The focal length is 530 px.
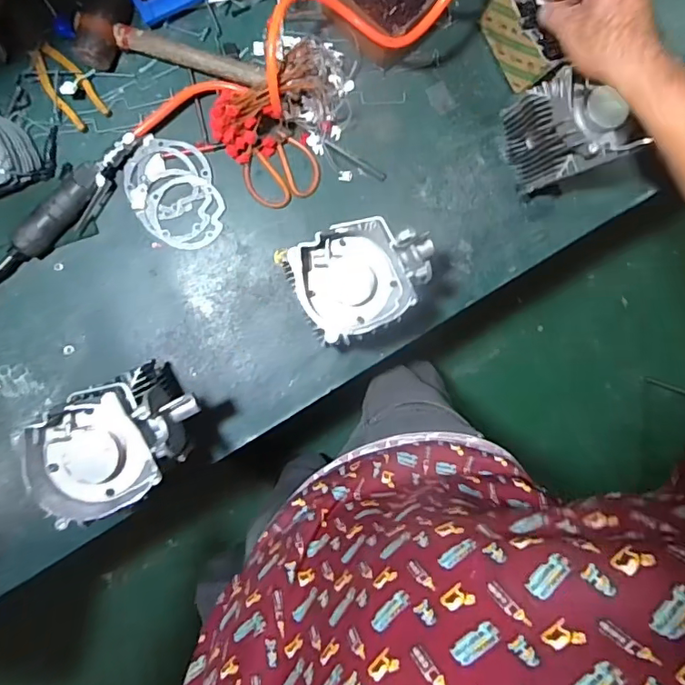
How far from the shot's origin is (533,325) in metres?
1.524

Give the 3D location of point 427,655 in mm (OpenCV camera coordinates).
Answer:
(36, 127, 238)

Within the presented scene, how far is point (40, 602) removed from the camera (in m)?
1.320

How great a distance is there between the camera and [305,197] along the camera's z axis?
2.410ft

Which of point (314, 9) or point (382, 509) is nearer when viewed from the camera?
point (382, 509)

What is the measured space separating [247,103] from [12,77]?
0.346m

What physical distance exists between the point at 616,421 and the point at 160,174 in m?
1.426

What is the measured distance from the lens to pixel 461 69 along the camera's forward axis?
0.746 meters

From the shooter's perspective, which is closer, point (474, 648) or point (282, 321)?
point (474, 648)

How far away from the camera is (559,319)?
154.2 centimetres

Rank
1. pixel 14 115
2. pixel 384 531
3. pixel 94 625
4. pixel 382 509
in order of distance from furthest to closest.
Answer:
pixel 94 625 → pixel 14 115 → pixel 382 509 → pixel 384 531

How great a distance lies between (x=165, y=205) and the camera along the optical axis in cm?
71.8

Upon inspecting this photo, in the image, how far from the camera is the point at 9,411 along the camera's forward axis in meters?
0.718

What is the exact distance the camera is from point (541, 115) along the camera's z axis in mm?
610

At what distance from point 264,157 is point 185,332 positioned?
0.874 feet

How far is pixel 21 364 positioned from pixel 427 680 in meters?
0.677

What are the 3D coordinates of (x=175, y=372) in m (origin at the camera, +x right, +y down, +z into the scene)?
(-0.224, 0.032, 0.731)

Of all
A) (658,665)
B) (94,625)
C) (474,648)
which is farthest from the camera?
(94,625)

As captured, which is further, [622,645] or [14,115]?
[14,115]

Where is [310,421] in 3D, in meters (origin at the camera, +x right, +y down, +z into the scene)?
(-0.096, 0.224, 1.648)

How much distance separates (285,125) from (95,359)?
1.345 ft

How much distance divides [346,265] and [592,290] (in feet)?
4.011

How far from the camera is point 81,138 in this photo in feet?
2.323
